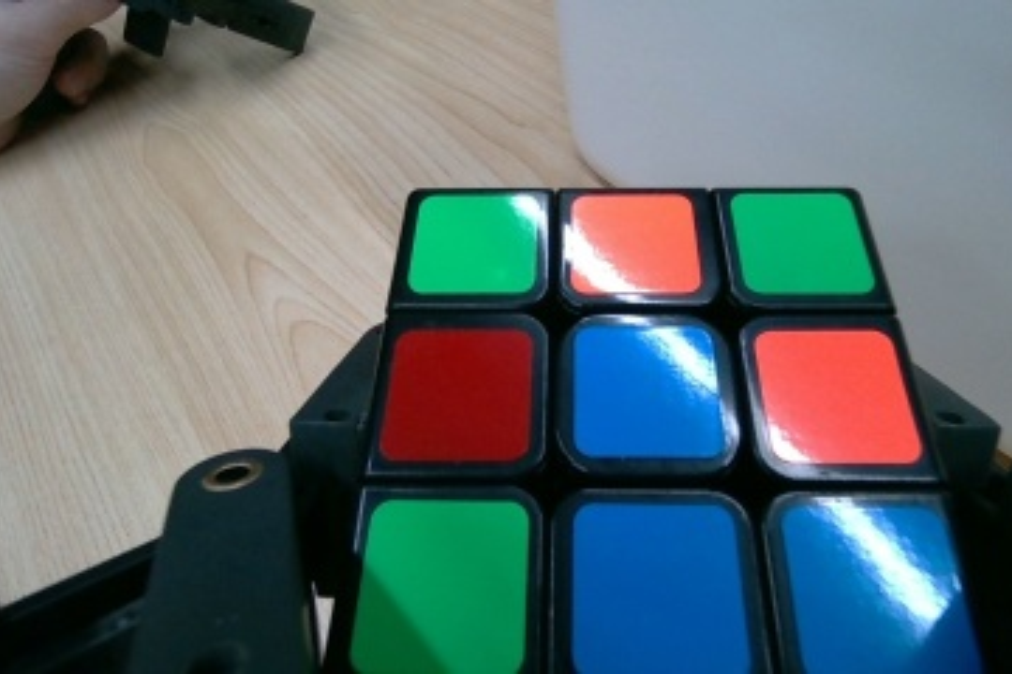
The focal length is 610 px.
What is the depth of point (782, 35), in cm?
13.2
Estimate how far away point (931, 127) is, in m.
0.12
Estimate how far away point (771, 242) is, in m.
0.08
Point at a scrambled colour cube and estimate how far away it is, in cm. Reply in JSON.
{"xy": [642, 422], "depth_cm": 6.7}
